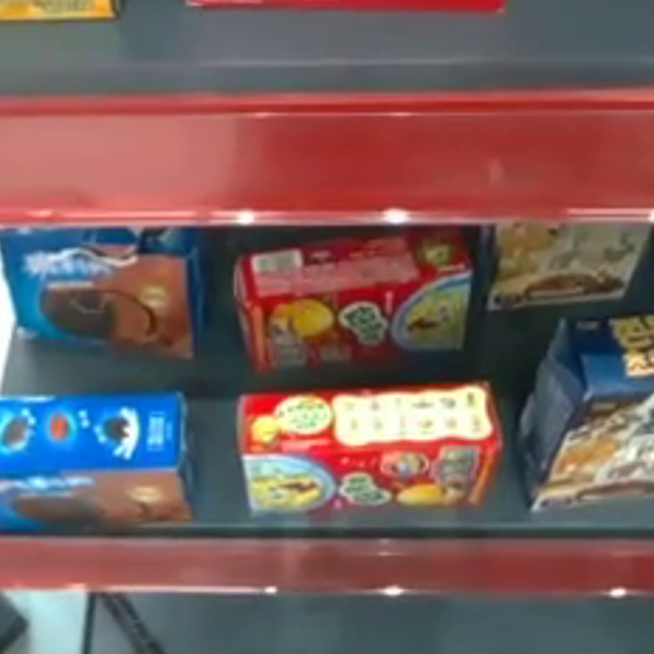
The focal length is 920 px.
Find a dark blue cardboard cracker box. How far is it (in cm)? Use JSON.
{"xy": [60, 460], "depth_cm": 47.8}
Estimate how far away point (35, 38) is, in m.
0.251
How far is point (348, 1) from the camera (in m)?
0.248
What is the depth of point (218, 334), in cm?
60.1
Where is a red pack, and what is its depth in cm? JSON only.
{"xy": [356, 297], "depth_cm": 54.0}
